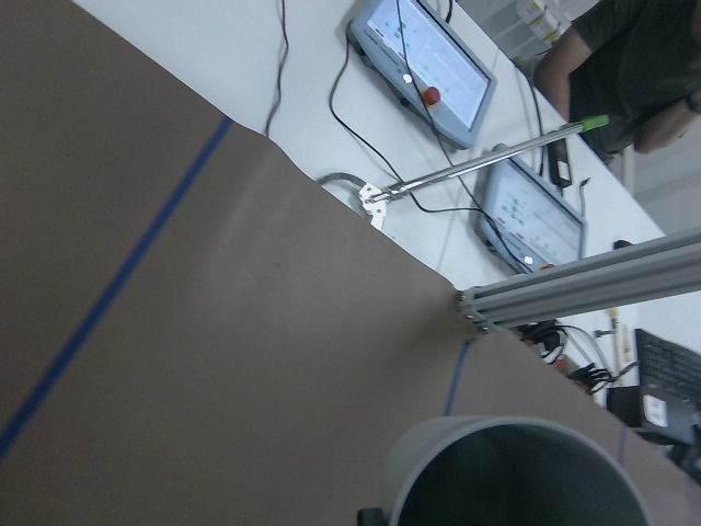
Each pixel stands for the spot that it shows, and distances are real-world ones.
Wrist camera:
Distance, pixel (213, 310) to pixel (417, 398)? 26.0 cm
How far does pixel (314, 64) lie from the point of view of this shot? 76.8 cm
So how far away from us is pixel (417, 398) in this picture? 58.3 cm
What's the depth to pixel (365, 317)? 56.4 cm
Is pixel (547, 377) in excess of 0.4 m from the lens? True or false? True
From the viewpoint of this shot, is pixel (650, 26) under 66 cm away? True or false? False
